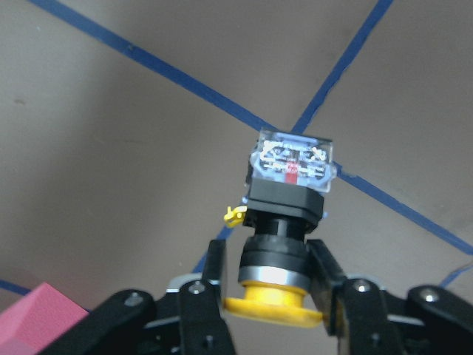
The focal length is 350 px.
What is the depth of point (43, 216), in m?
0.28
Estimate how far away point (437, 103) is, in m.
0.28
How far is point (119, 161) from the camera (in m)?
0.27
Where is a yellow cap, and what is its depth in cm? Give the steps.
Position in the image: (268, 302)
Endpoints: (271, 322), (277, 285)
Size in the image = √((277 - 271)² + (322 - 285)²) = 37 px
True size ≈ 1.3 cm
Depth = focal length · true size / size in the image = 350 · 1.3 / 37 = 12.3 cm
